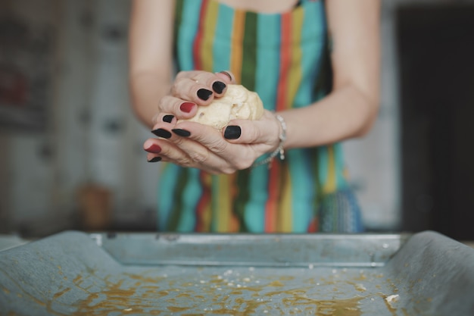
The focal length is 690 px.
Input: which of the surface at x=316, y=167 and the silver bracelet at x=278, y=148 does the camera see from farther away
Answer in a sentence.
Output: When the surface at x=316, y=167 and the silver bracelet at x=278, y=148 are compared by camera distance, the farther is the surface at x=316, y=167.
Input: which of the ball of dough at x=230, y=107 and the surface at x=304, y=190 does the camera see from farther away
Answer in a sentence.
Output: When the ball of dough at x=230, y=107 and the surface at x=304, y=190 are compared by camera distance, the farther is the surface at x=304, y=190.
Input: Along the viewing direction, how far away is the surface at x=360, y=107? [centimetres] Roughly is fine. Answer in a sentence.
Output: The surface at x=360, y=107 lies at roughly 89cm from the camera.
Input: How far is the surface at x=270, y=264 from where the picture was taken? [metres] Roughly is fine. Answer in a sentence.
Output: The surface at x=270, y=264 appears at a camera distance of 0.83m.
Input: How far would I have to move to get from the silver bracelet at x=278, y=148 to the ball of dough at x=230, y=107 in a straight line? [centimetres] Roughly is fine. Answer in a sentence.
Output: Going straight from the silver bracelet at x=278, y=148 to the ball of dough at x=230, y=107 covers 7cm.
